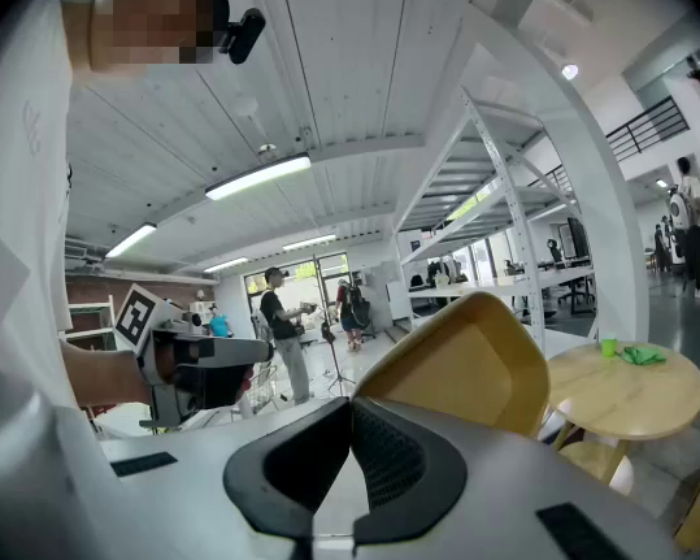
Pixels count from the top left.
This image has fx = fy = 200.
whether point (381, 299) is farther from the viewer than point (350, 207)
Return a boolean. true
Checking: how far is point (421, 169) from my camera right now (centimetres)? Say it as you would aloud. two hundred forty-six centimetres
Farther one, point (444, 209) or point (272, 190)? point (272, 190)
Give an estimate of the distance between point (444, 209) and point (272, 190). Give it in centimetres. Say it as you would aloud. two hundred thirty-eight centimetres
Distance of point (386, 318) from the lens (centimetres)? Say it as you would aloud. five hundred three centimetres
